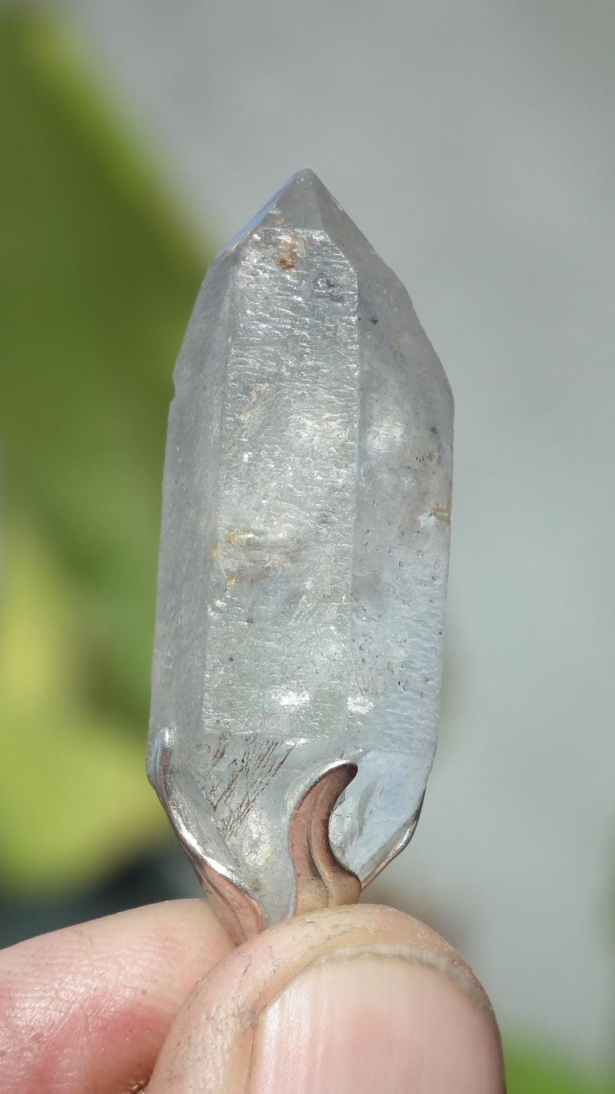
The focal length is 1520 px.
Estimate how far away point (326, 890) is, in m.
0.091
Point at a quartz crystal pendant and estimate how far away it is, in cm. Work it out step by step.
Pixel: (301, 564)
Edges: (285, 915), (312, 176)
Span in pixels = sqrt((312 - 285)^2 + (915 - 176)^2) = 739 px
Real span ≈ 4.5 cm
Depth = focal length * real span / span in pixels = 1520 * 4.5 / 739 = 9.3 cm
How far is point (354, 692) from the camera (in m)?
0.092
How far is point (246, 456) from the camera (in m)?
0.092
